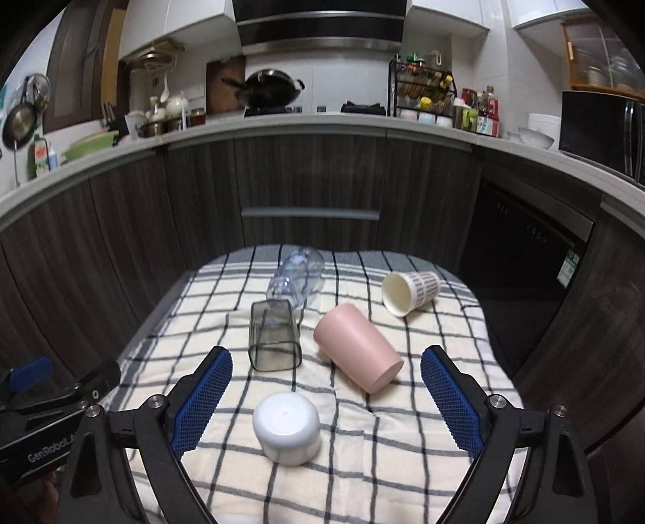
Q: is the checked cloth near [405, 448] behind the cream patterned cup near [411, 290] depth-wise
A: nope
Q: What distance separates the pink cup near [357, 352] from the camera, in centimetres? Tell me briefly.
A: About 27.7 cm from the camera.
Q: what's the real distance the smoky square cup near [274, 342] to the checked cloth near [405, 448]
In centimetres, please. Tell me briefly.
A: That's roughly 19.8 cm.
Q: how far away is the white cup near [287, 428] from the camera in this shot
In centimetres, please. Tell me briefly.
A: I'd say 18.3 cm.
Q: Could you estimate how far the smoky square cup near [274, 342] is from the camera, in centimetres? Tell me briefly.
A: 28.5 cm.
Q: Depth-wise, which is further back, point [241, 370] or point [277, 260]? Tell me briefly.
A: The farther one is point [277, 260].
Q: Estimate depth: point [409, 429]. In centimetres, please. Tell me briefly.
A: 23.1 cm or so.
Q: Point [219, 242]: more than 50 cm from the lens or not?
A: yep
